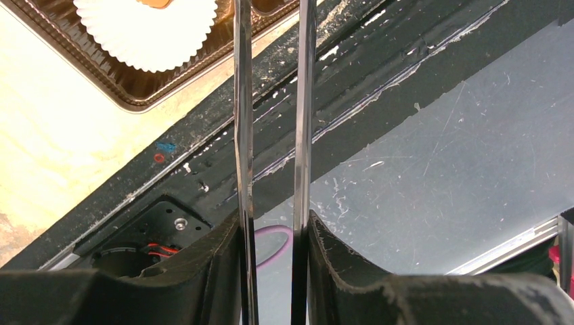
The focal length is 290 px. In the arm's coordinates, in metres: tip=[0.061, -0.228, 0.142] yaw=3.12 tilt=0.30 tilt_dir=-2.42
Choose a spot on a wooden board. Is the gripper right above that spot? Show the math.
Wooden board: pixel (70, 138)
Where the gripper would land: (247, 101)
Gap right in the image ~ -0.149 m
Gap up in the image ~ -0.021 m
Image right, in the arm's axes = (cos(yaw), sin(yaw)) = (cos(3.12), sin(3.12)) = (-1.000, 0.022)
Image up, in the arm's axes = (-sin(yaw), cos(yaw)) = (-0.022, -1.000)
Move = gap right * image right + gap up * image up = -0.149 * (-1.000, 0.022) + (-0.021) * (-0.022, -1.000) = (0.149, 0.018) m
Goal = tip + move = (0.061, -0.228) + (0.149, 0.018) = (0.210, -0.210) m
Distance to move = sqrt(0.149**2 + 0.018**2) = 0.150 m
Lined up (within 0.02 m)? 0.150 >= 0.02, so no
